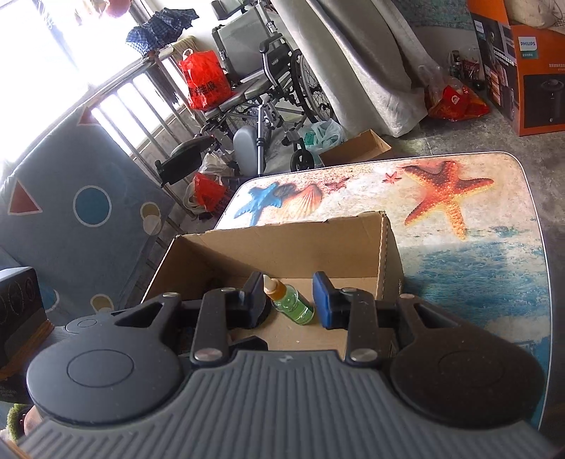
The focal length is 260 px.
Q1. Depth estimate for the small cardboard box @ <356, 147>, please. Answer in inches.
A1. 49.9

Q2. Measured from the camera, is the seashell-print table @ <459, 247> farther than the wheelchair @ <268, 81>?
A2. no

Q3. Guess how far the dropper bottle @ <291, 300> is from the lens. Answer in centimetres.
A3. 29.7

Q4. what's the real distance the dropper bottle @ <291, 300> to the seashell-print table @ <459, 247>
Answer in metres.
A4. 0.228

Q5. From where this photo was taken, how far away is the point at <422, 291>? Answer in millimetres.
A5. 288

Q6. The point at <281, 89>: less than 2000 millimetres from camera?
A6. yes

